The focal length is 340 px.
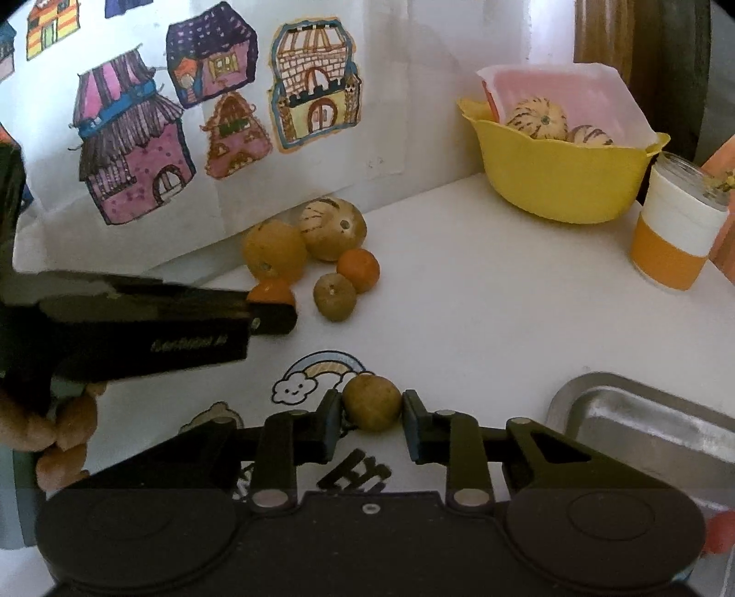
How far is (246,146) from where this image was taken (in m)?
0.208

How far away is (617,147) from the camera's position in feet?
0.603

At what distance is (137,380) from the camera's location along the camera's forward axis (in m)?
0.190

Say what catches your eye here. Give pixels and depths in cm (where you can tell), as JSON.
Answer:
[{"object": "orange-and-white cup", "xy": [673, 234]}, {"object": "tangerine", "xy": [271, 292]}, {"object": "brown round fruit", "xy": [372, 402], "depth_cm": 13.5}, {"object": "metal tray", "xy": [643, 427], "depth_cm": 14.1}, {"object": "yellow bowl", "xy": [558, 177], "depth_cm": 23.6}]

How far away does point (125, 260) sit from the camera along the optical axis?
0.197 metres

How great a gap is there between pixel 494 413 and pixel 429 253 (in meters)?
0.144

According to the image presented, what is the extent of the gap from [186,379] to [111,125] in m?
0.170

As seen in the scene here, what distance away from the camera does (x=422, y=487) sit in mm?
142

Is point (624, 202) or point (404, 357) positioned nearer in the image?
point (404, 357)

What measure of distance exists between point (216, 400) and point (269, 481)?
0.138 meters

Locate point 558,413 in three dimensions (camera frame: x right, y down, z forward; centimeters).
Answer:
(9.6, 5.0, 15.2)

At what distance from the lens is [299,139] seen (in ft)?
0.757

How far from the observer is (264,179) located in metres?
0.232

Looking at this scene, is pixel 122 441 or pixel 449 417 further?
pixel 122 441

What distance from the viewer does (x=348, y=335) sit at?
0.212 meters

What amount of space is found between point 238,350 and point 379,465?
0.083m

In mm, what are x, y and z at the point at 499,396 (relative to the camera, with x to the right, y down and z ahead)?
(70, 43, 174)
